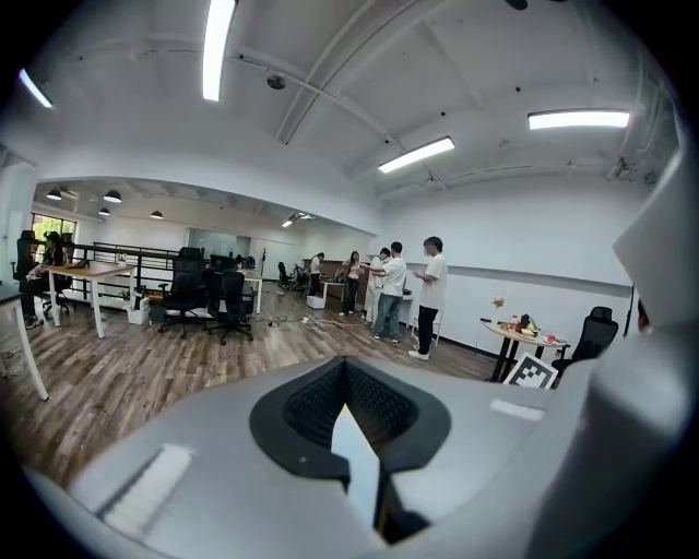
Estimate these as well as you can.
Question: Which has the larger distance to the camera, the spot at pixel (241, 348) or the spot at pixel (208, 359)?
Answer: the spot at pixel (241, 348)

Question: How far away from the viewer does the spot at pixel (312, 187) sit?
Answer: 10.0 ft

Question: Give me the depth of the spot at pixel (451, 258).
Answer: 9.4 ft

Question: Find the depth of the spot at pixel (229, 218).
Answer: 15.8 ft

Question: Could you estimate how far the spot at pixel (210, 275) is from the camera?
Answer: 4.9 ft

Question: Depth estimate for the spot at pixel (304, 188), please.
Answer: 9.7 ft

Question: Distance of the spot at pixel (241, 348) relative to the spot at pixel (208, 359)?
Answer: 1.4 ft

Question: Estimate the real-world distance between the spot at pixel (451, 258) and the spot at pixel (304, 188).
Answer: 10.5 ft

